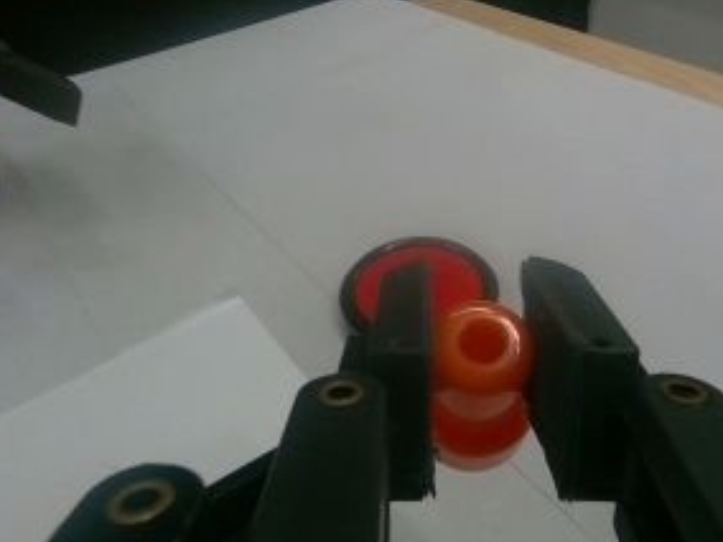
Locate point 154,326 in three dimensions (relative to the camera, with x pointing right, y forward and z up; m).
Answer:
(-0.093, 0.264, -0.025)

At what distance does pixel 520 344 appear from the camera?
0.090 metres

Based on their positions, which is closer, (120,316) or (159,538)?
(159,538)

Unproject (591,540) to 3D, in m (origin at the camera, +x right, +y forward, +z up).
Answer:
(0.072, 0.165, -0.085)

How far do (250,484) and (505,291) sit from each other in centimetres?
20.0

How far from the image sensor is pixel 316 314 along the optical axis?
0.256 m

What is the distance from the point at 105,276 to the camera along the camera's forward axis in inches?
11.62

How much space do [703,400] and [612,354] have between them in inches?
0.48

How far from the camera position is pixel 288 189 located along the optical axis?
0.335m

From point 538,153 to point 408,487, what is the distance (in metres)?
0.296

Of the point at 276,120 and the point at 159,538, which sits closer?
the point at 159,538

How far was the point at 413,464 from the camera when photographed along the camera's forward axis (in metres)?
0.076

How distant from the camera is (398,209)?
0.308 meters

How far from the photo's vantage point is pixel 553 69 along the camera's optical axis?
0.419 m

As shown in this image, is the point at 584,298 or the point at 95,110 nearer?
the point at 584,298

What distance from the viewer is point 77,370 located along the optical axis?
250 mm

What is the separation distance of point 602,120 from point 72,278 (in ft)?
1.076

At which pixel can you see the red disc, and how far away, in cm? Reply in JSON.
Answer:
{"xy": [462, 278], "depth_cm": 24.2}
